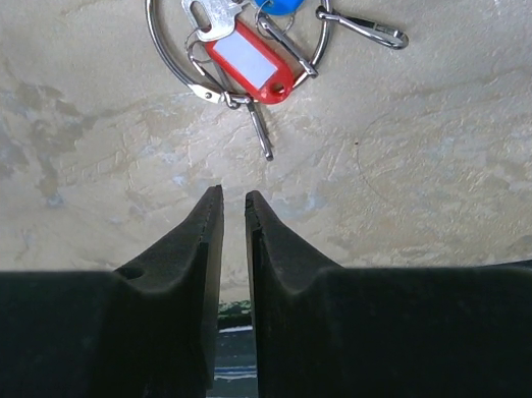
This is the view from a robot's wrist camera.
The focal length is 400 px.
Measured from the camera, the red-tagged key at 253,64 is 7 inches away.
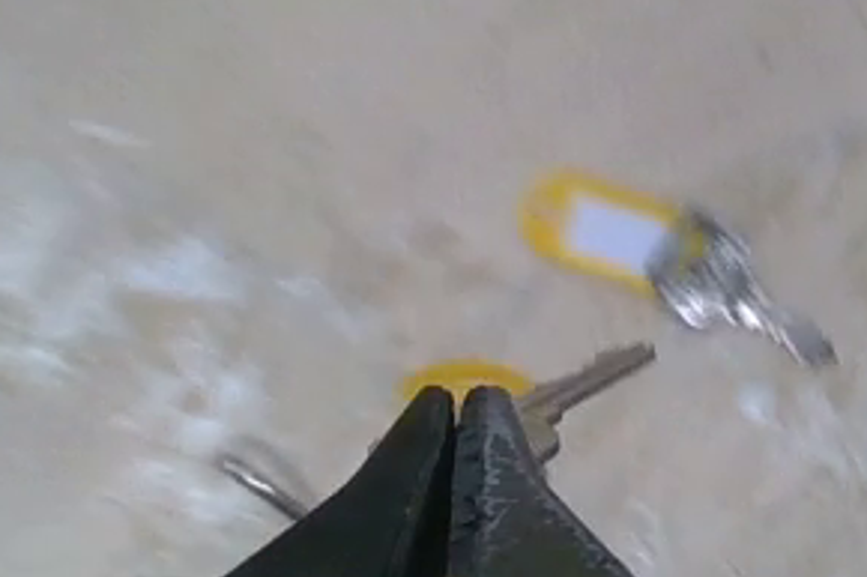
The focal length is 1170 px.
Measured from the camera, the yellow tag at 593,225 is 11 inches away.
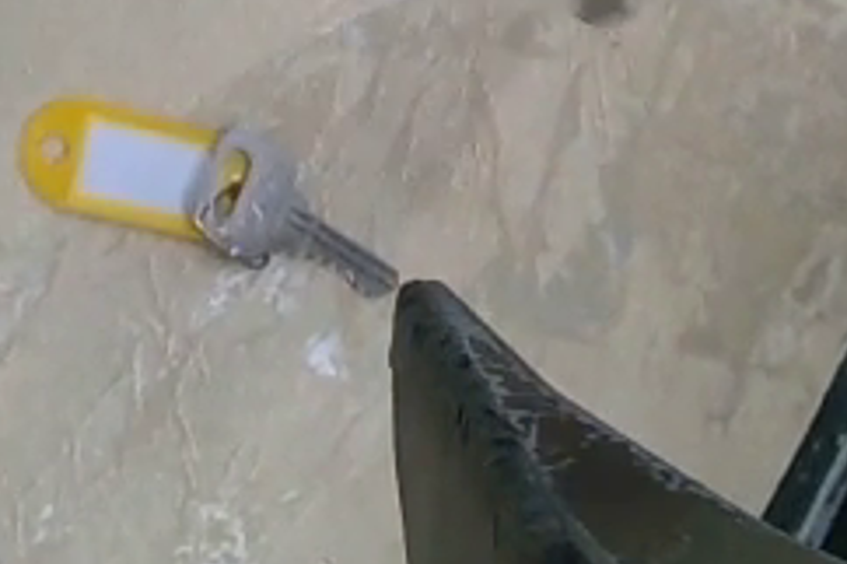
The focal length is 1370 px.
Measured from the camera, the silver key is 11 inches away.
